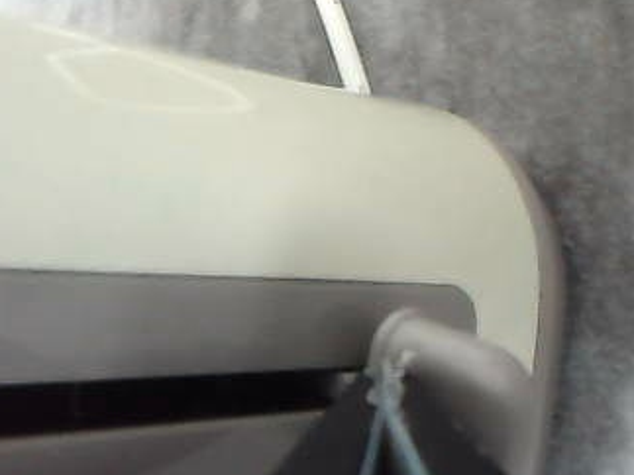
Depth estimate for pixel 236,93, please. Reply in plain English.

Depth: 13.9 cm.

Does the camera see pixel 114,415 at a greater distance than pixel 574,340? Yes or no?

no

Depth of pixel 554,405 minus depth of pixel 18,346? Reply in plain English.

Something like 6.2 cm.

From where this photo was taken, how far away is pixel 34,214? Reply in plain English.

It's 11.0 cm away.

Estimate the distance from the camera to pixel 317,116. Reply in plain English.

I'd say 14.7 cm.

